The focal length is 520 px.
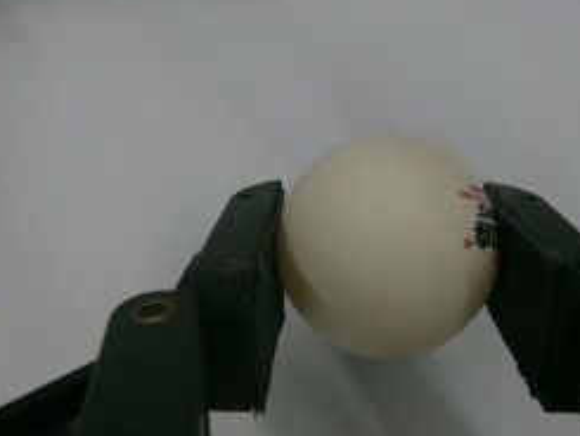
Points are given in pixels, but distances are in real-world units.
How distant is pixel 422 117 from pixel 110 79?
9.6 cm

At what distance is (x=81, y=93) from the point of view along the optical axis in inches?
6.27

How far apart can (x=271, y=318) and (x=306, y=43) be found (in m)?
0.11

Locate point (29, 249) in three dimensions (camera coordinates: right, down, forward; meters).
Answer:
(-0.068, 0.008, 0.143)

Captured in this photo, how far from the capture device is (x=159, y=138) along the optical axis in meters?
0.15

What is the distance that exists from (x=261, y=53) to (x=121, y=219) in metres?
0.07

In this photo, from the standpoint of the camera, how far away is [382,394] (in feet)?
0.42

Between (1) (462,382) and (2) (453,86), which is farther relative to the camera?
(2) (453,86)

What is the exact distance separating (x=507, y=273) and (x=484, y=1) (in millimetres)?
122

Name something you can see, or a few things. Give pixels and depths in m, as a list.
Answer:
- ball (384, 242): 0.076 m

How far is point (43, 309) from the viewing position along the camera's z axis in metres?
0.14

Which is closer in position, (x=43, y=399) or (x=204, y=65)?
(x=43, y=399)

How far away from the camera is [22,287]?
140mm

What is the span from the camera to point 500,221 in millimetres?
86

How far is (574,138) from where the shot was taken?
0.489 ft

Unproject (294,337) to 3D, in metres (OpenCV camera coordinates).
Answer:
(0.002, 0.030, 0.133)

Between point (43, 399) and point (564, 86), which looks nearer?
point (43, 399)

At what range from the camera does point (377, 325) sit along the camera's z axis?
8.0 centimetres
